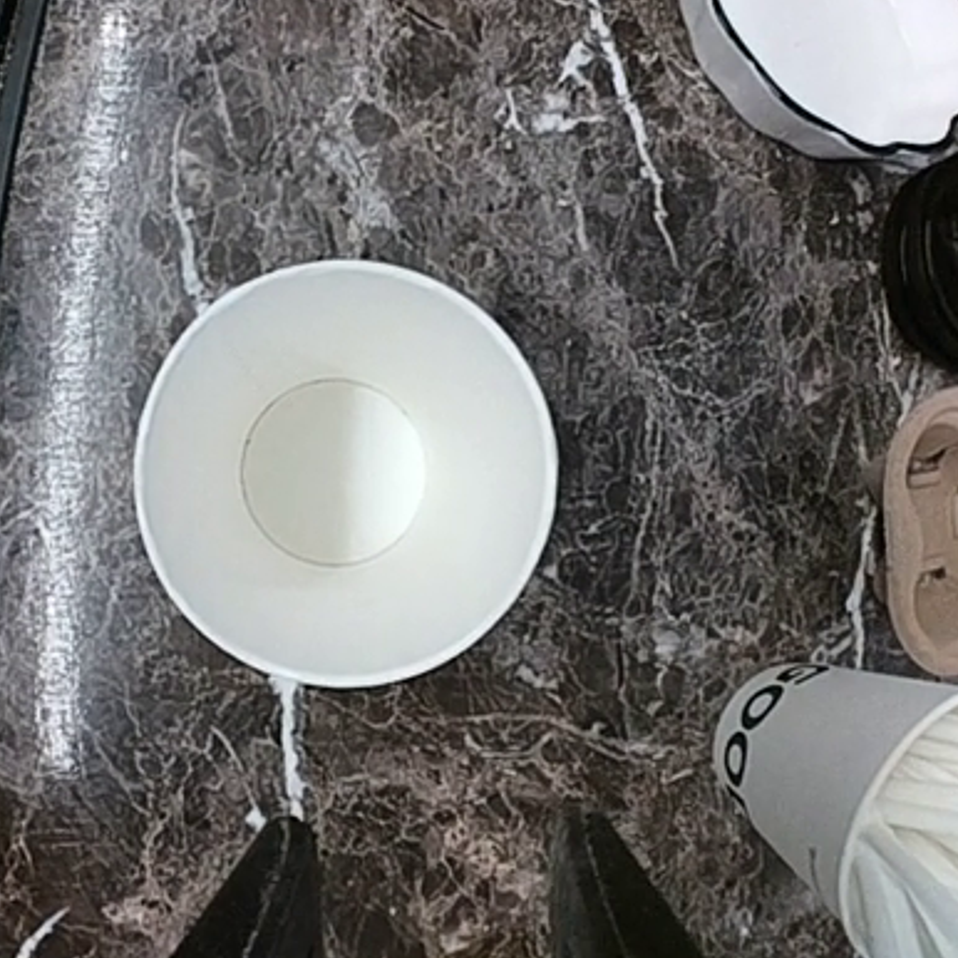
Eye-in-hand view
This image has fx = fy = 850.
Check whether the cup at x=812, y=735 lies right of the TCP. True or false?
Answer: true
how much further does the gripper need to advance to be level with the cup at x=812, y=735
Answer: 10.4 centimetres
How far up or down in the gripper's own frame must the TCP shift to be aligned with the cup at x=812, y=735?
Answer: 9.8 centimetres down
